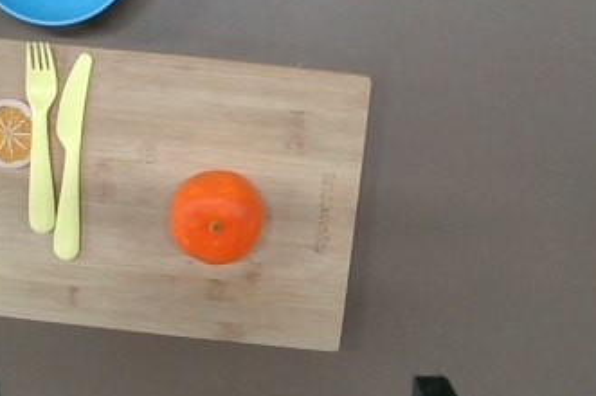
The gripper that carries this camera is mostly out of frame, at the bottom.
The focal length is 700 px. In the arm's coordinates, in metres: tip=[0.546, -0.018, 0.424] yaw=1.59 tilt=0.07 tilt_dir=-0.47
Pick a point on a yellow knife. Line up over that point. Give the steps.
Yellow knife: pixel (69, 128)
Where the gripper would land: (255, 130)
Gap right in the picture ≈ -0.153 m
Gap up in the picture ≈ 0.004 m
Picture right, in the arm's axes = (cos(yaw), sin(yaw)) = (cos(1.59), sin(1.59)) = (-0.019, 1.000)
Picture up, in the arm's axes = (-sin(yaw), cos(yaw)) = (-1.000, -0.019)
Move = gap right × picture right + gap up × picture up = -0.153 × (-0.019, 1.000) + 0.004 × (-1.000, -0.019) = (-0.001, -0.153) m
Target = tip + move = (0.546, -0.018) + (-0.001, -0.153) = (0.545, -0.171) m
Length of the move = √((-0.001)² + (-0.153)²) = 0.153 m
Lined up before moving (within 0.02 m)? 0.153 ≥ 0.02, so no
